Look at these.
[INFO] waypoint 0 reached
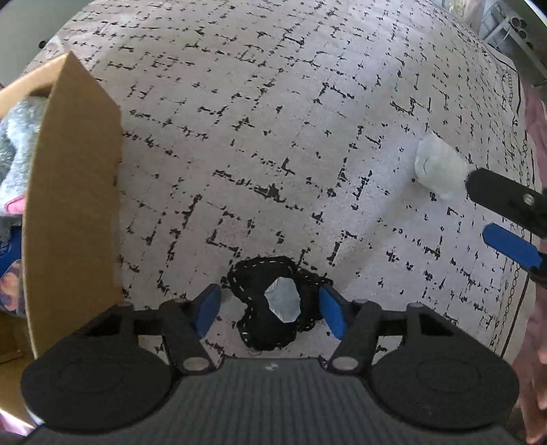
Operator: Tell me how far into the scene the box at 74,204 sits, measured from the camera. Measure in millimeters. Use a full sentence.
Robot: The box at 74,204 is at a depth of 102 millimeters.
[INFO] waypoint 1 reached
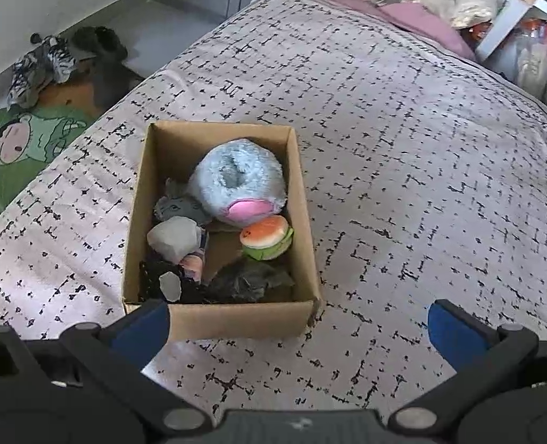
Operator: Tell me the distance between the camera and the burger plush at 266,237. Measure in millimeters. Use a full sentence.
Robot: The burger plush at 266,237 is at a depth of 375 millimeters.
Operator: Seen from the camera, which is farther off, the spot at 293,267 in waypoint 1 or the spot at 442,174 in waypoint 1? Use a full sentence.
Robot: Depth comparison of the spot at 293,267 in waypoint 1 and the spot at 442,174 in waypoint 1: the farther is the spot at 442,174 in waypoint 1.
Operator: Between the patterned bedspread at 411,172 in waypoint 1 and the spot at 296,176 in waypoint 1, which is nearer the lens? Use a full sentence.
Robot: Of the two, the spot at 296,176 in waypoint 1 and the patterned bedspread at 411,172 in waypoint 1, the one nearest the camera is the spot at 296,176 in waypoint 1.
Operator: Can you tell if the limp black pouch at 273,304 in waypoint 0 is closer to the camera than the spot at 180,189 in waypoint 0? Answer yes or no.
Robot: Yes
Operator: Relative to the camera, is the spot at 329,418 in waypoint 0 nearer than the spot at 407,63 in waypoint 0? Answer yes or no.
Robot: Yes
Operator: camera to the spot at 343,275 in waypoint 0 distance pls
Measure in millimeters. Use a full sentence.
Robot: The depth of the spot at 343,275 in waypoint 0 is 159 millimeters.
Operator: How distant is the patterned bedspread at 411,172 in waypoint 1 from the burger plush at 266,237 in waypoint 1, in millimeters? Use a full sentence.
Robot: Measured point to point, the burger plush at 266,237 in waypoint 1 and the patterned bedspread at 411,172 in waypoint 1 are 243 millimeters apart.
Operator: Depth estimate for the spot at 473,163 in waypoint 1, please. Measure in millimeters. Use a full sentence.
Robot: Looking through the camera, the spot at 473,163 in waypoint 1 is about 537 millimeters away.
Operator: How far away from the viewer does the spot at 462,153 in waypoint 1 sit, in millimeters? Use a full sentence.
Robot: The spot at 462,153 in waypoint 1 lies at roughly 538 millimeters from the camera.
